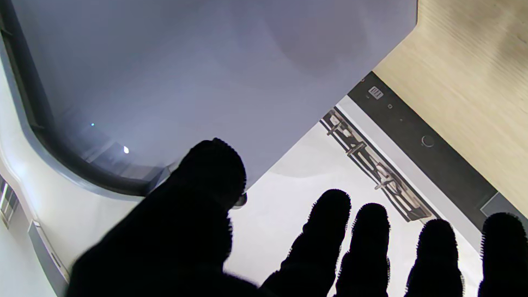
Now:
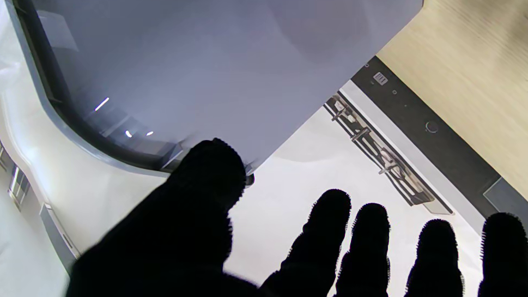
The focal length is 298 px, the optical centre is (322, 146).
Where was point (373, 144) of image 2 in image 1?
[369, 158]
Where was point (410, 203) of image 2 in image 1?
[406, 218]
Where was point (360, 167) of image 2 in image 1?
[356, 182]
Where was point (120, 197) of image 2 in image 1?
[111, 213]
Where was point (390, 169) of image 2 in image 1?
[386, 184]
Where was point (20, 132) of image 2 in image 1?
[11, 147]
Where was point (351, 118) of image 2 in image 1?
[346, 133]
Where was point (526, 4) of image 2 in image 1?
[519, 25]
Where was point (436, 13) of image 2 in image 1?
[429, 32]
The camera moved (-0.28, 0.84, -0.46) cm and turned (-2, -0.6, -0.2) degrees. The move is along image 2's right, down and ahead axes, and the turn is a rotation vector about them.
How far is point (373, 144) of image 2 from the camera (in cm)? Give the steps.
Match in image 1: (369, 158)
Lens distortion: small
Without the rotation = (369, 158) rotated by (2, 0.6, 0.2) degrees = (372, 148)
Shift in y = 148 − 144 = 4 px, too small to triangulate
Estimated depth ≈ 56.3 cm
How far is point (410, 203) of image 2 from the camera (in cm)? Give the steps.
Match in image 1: (406, 218)
Lens distortion: small
Without the rotation = (406, 218) rotated by (2, 0.6, 0.2) degrees = (408, 208)
Shift in y = 208 − 203 = 5 px, too small to triangulate
Estimated depth ≈ 52.4 cm
